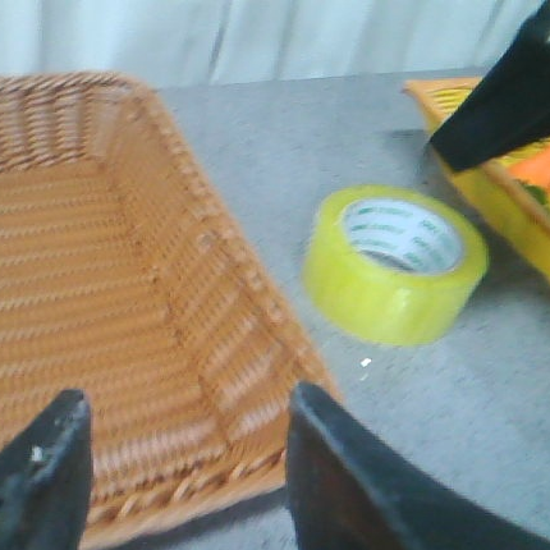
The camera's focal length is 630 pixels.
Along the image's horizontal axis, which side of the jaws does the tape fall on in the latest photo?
right

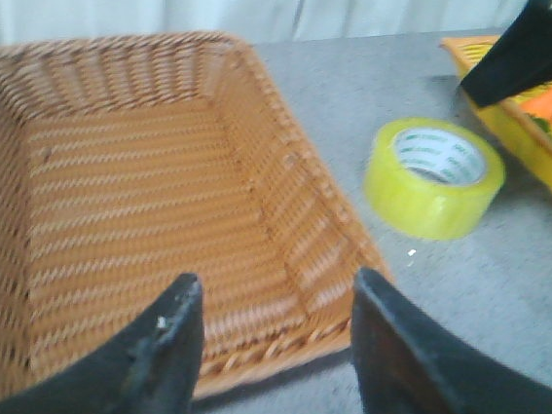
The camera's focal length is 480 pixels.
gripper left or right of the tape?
left

